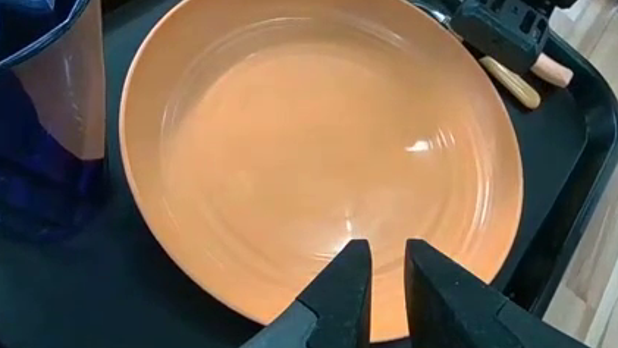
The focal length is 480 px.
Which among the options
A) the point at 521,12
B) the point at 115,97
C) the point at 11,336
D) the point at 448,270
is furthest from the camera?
the point at 115,97

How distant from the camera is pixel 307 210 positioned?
291 mm

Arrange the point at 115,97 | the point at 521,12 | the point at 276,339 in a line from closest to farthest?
the point at 276,339 < the point at 521,12 < the point at 115,97

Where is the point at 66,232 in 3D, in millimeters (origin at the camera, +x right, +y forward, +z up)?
(-122, 251, -30)

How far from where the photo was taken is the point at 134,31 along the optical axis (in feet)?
1.041

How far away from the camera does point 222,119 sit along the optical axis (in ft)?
0.995

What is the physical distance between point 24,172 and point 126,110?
0.302 ft

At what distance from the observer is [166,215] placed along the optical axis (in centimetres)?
25.2

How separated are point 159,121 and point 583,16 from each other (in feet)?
1.387

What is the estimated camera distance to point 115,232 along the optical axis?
26.4 cm

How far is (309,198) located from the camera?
0.295 meters

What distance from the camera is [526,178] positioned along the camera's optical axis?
34.8 cm

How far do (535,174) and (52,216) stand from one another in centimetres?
31.7

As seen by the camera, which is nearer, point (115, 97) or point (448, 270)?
point (448, 270)

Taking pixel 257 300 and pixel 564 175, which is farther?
pixel 564 175

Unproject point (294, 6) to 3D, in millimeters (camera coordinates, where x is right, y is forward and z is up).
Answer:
(-10, 338, 118)

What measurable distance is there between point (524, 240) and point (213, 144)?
22.2cm

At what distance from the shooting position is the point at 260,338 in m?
0.064

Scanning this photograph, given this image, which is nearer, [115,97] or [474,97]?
[115,97]

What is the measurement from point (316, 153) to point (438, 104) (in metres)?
0.103

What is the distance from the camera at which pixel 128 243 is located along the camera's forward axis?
263mm

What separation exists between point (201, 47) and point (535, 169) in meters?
0.258

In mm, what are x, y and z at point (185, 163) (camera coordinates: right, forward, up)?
(-71, 282, 6)
